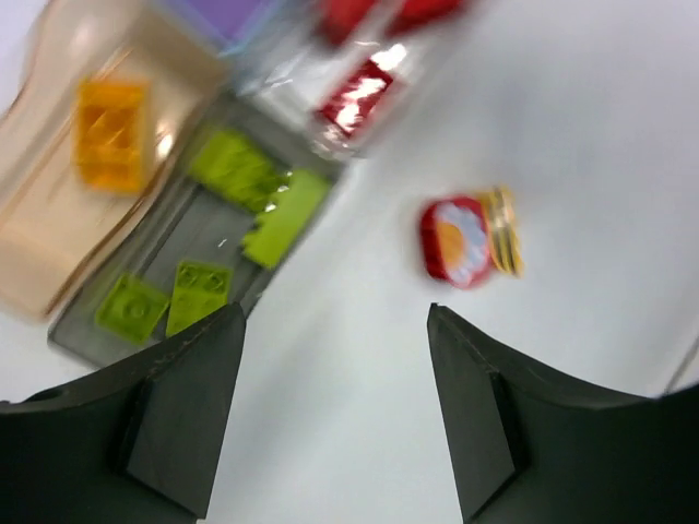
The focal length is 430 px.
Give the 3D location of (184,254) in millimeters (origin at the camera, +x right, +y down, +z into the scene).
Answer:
(-112, -5, 282)

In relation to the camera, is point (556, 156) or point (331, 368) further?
point (556, 156)

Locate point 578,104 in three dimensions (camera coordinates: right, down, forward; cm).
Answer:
(17.7, -12.5, 33.4)

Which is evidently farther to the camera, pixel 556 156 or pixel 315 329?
pixel 556 156

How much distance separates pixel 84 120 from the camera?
8.95 inches

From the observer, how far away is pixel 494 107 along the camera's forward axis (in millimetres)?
320

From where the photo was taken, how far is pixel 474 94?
0.316m

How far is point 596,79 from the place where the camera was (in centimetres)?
33.6

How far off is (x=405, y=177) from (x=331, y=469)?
0.721 ft

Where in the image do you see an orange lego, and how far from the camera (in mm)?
[110,133], 231 mm

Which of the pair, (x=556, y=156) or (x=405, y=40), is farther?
(x=556, y=156)

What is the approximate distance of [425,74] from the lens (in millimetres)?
308

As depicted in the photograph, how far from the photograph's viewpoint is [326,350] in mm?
305

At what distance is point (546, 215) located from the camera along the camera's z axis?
0.334 metres

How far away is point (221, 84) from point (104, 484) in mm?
207

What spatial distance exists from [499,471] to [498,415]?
11 mm

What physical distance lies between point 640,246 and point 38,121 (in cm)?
44.8

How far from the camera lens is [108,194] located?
270 millimetres
